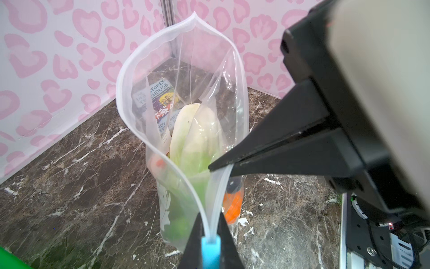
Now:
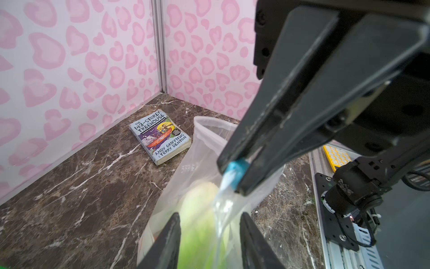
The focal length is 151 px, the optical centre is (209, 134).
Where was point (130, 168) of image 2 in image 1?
[129, 143]
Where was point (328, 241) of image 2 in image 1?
[349, 252]
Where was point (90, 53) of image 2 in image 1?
[78, 10]
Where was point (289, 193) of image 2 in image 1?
[308, 186]
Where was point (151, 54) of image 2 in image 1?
[156, 8]
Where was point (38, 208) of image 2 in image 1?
[45, 177]
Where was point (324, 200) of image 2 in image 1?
[354, 200]
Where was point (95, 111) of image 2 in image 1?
[97, 81]
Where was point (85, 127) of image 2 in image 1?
[88, 98]
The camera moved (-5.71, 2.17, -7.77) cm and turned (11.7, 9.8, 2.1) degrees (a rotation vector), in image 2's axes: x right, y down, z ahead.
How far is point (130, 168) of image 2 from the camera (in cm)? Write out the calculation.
In image 1: (129, 143)
Lens distortion: small
With the camera's turn undone = (129, 143) rotated by (-11.7, -9.8, -2.1) degrees = (89, 182)
Parallax in x = 89 - 130 = -41 px
Pixels from centre = 89 - 209 = -120 px
Depth = (focal length * move right - pixels from centre * move ahead) / parallax = (151 * (-5.71) - (-120) * (-7.77)) / (-41) = (-862.21 - 932.4) / (-41) = -1794.61 / (-41) = 43.8 cm
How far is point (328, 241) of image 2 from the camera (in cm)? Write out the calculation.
In image 1: (349, 252)
Lens distortion: small, but non-square pixels can throw off triangulation
Estimated depth ~ 36.5 cm
